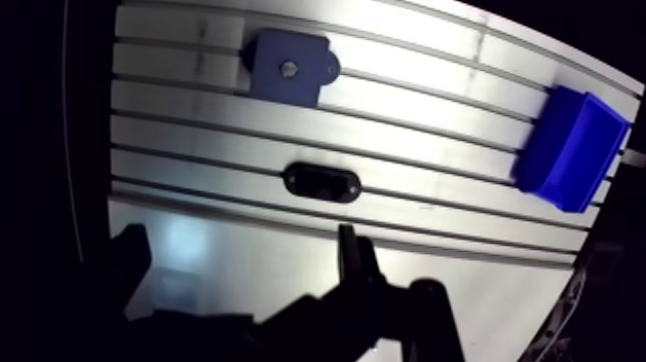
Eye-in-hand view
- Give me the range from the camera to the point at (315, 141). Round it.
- 20 inches from the camera.
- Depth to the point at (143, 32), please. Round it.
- About 17 inches from the camera.
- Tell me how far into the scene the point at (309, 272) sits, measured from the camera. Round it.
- Close to 23 inches.
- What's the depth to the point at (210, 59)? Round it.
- 18 inches or so.
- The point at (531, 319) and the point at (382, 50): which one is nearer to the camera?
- The point at (382, 50) sits closer.
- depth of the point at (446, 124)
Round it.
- It's roughly 20 inches from the lens.
